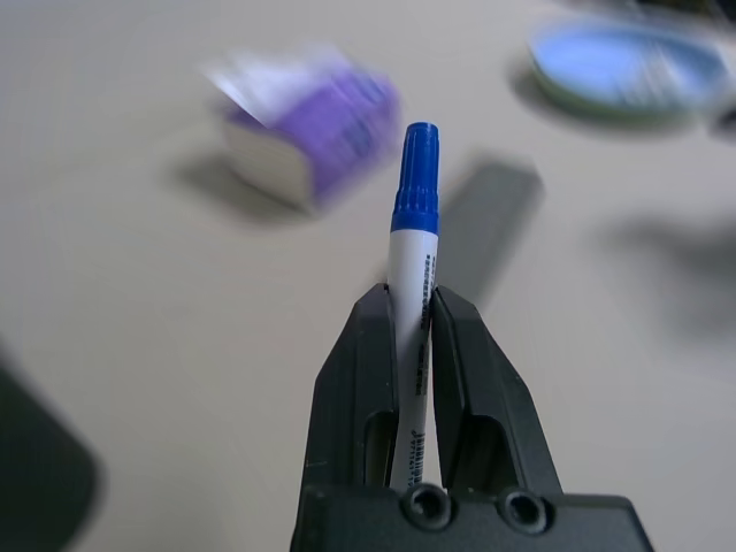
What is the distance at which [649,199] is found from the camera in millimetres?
356

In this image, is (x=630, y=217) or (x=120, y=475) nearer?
(x=120, y=475)

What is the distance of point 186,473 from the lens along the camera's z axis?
0.240m

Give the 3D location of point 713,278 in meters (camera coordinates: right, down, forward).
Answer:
(0.235, 0.000, 0.305)

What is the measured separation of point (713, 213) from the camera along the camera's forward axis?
1.125 ft

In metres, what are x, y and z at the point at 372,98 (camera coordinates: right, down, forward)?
(0.003, -0.137, 0.343)

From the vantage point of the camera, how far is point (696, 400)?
252 millimetres

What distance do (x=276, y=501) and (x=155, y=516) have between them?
0.200 ft

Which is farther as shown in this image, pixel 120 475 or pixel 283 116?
pixel 283 116

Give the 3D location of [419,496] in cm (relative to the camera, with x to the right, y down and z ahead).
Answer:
(0.7, 3.0, 6.2)

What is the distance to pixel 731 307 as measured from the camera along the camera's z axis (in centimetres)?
29.0

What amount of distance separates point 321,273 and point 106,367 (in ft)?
0.493

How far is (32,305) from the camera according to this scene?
1.048 feet

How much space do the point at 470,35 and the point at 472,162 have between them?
0.842 feet

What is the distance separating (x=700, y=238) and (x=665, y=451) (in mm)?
176

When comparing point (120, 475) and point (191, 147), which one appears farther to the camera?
point (191, 147)

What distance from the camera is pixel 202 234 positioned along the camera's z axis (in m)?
0.357

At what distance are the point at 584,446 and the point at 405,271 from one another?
0.594 feet

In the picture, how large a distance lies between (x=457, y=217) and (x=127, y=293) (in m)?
0.249

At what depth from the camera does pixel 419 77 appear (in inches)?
19.34

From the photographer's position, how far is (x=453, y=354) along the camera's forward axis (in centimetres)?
9.7
